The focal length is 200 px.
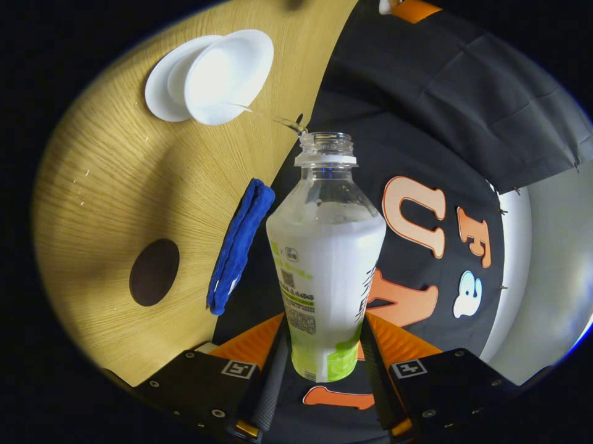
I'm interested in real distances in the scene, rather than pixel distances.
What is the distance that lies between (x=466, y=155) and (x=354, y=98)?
2.343 ft

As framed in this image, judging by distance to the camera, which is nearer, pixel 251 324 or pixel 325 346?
pixel 325 346

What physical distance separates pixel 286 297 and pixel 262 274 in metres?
0.458

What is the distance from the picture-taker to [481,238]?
66.8cm

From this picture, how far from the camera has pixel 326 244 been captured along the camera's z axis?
76 mm

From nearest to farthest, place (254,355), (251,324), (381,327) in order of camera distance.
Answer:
1. (254,355)
2. (381,327)
3. (251,324)

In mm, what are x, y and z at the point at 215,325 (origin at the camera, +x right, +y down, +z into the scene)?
(-264, 355, 499)

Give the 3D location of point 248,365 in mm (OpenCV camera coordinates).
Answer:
(-25, 73, 65)

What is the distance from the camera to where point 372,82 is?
21.64 inches

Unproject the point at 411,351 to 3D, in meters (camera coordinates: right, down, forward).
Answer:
(0.056, 0.076, 0.068)

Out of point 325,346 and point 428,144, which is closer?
point 325,346

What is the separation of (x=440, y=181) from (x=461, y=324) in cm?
74.4

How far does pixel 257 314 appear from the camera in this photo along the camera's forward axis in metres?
0.499

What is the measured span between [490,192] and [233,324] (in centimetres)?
158.6

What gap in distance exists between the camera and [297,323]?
102 millimetres

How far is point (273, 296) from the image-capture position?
515mm

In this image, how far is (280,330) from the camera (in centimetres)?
10.8

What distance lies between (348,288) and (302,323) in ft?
0.130

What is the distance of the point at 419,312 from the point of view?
1.655 ft

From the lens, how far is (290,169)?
24.75 inches

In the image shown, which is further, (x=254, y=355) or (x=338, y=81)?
(x=338, y=81)

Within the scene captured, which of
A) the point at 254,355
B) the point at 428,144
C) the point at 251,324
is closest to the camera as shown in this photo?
the point at 254,355

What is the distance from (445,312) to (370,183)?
0.637 metres
